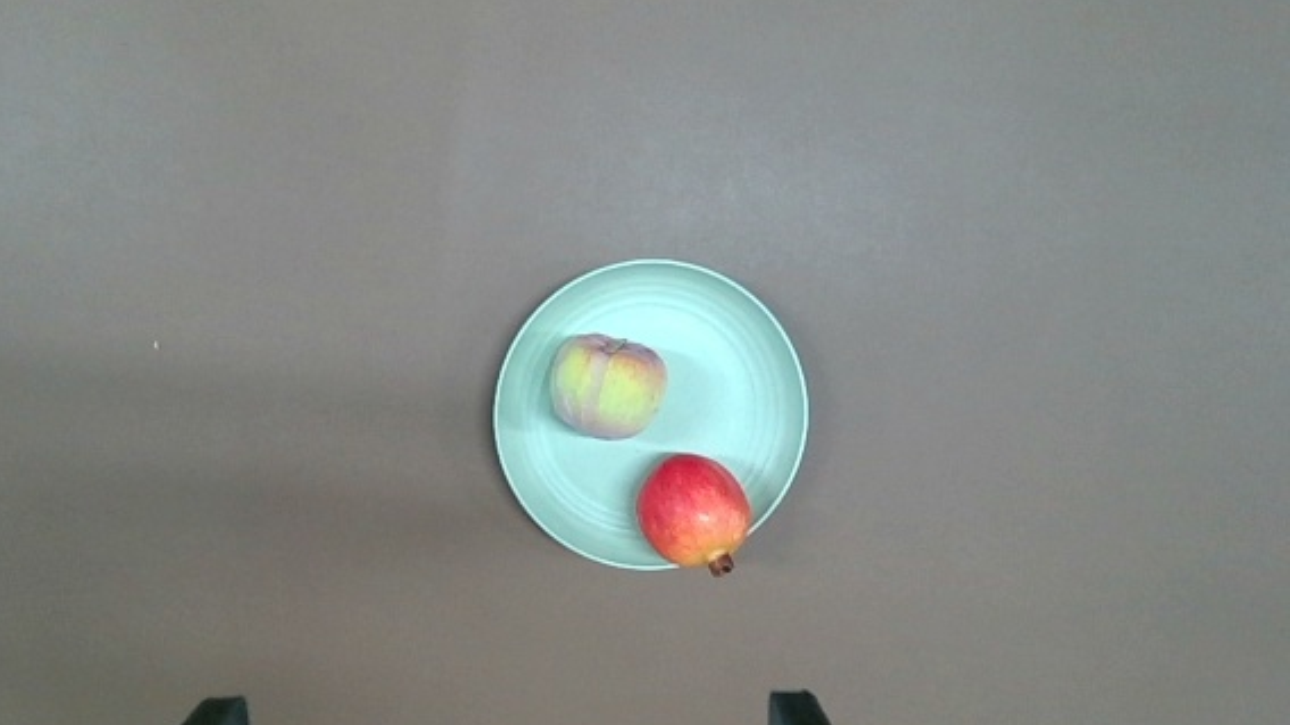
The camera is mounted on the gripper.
Q1. Is the fruit at <605, 380> too wide to grasp if the fingers open to 3.6 cm? Return a boolean.
A1. true

Q2. To move the fruit at <605, 380> onto the spot where the green plate at <736, 407> is, which way and how far in camera left/right, up/down and forward/back? (in cm)
A2. right 9.9, down 1.9, forward 6.8

